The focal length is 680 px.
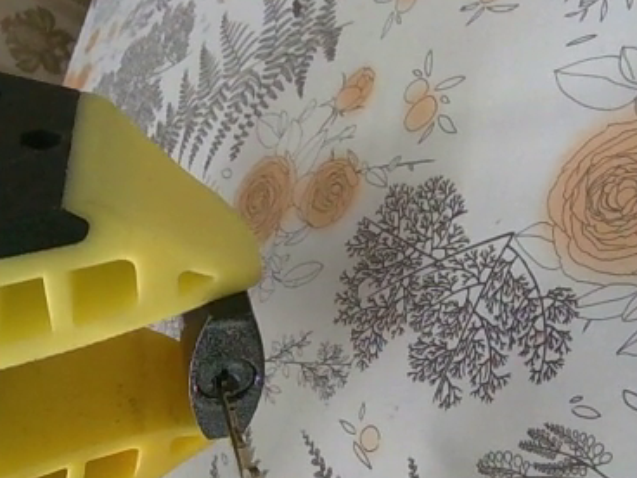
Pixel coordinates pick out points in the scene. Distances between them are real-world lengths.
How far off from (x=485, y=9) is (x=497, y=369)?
113mm

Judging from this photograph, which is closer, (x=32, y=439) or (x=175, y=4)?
(x=32, y=439)

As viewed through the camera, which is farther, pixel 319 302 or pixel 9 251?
pixel 319 302

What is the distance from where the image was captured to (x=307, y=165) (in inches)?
10.15

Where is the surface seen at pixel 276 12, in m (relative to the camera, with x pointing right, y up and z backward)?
(-0.021, 0.106, -0.321)

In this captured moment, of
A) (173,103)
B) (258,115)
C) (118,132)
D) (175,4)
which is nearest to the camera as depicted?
(118,132)

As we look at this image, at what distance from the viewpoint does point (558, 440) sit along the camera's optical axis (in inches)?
5.93

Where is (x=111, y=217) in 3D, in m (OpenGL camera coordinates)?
(-0.028, 0.003, -0.089)

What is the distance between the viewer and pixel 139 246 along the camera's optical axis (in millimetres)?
94

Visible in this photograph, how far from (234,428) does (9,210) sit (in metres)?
0.058

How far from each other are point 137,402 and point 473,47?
5.94 inches

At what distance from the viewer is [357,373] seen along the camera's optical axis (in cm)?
20.1

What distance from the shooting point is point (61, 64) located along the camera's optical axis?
66.1 cm

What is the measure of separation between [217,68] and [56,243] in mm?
278

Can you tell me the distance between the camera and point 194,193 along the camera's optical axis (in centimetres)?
11.1

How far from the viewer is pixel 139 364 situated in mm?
129

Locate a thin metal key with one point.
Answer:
(239, 445)

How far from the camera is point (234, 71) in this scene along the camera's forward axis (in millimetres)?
332
